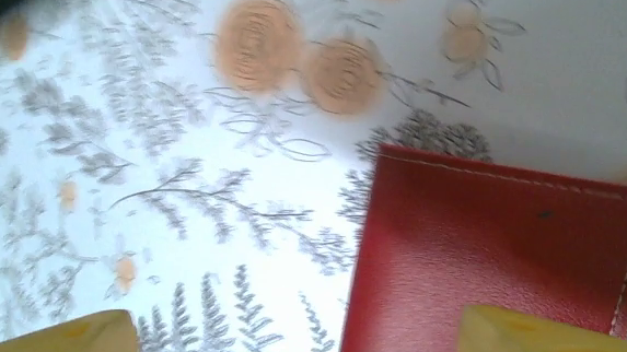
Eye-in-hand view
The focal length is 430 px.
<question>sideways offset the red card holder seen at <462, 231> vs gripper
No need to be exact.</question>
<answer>right: 2 in</answer>
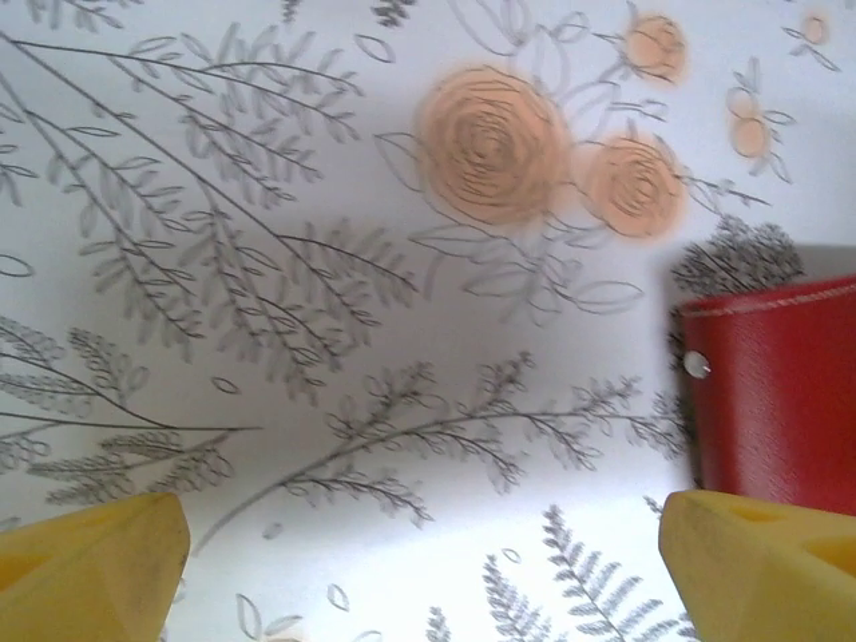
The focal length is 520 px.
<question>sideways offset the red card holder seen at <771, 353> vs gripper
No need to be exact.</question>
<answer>right: 3 in</answer>
